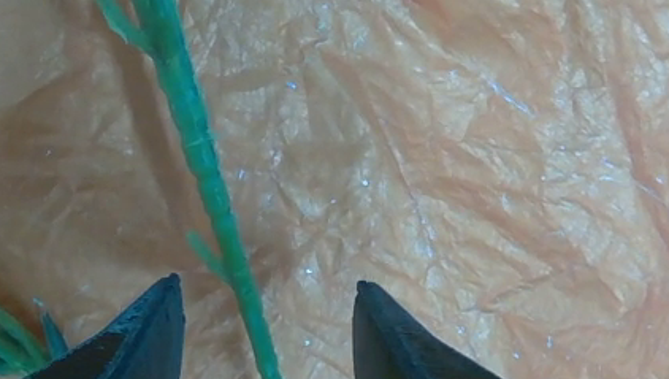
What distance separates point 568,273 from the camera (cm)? 20.5
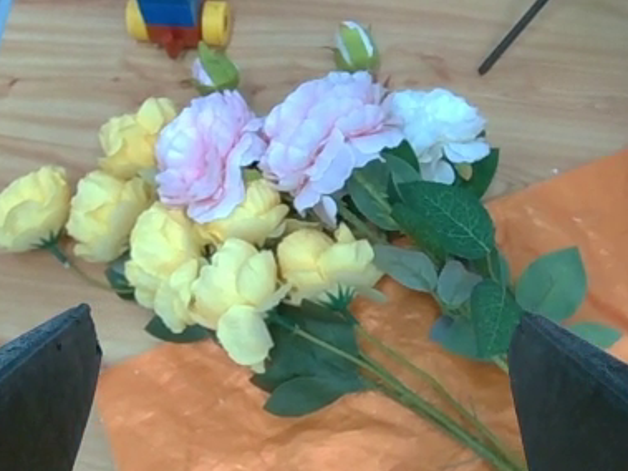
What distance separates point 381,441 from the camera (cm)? 36.6
